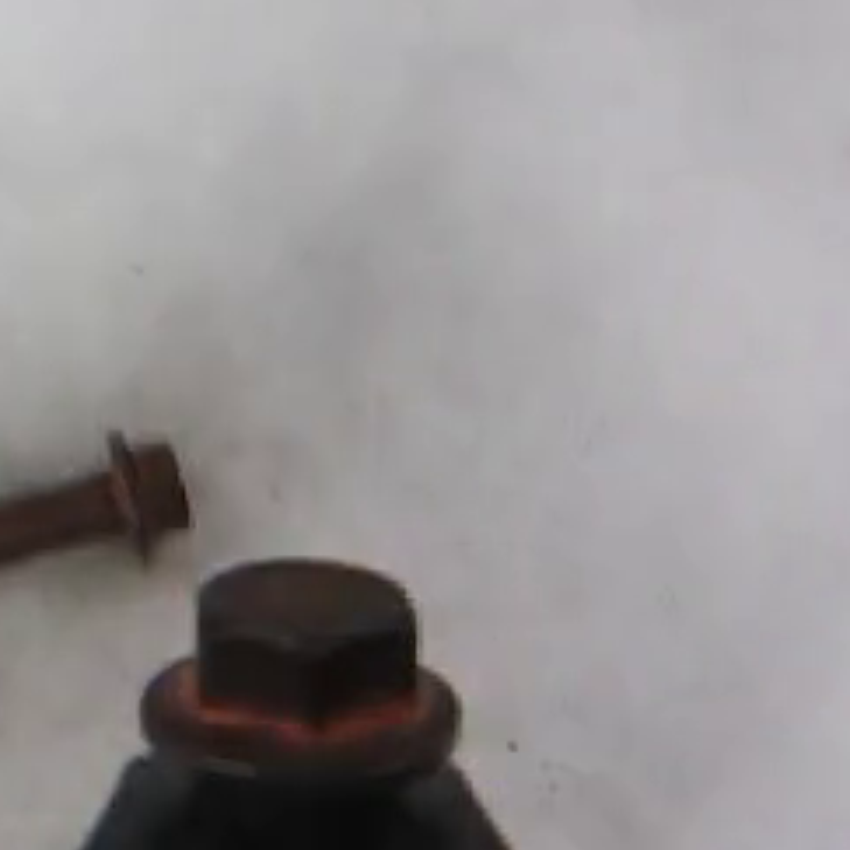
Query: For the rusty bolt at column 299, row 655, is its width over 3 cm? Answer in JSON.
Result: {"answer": false}
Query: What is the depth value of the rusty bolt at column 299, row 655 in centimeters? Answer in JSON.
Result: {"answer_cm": 10.1}
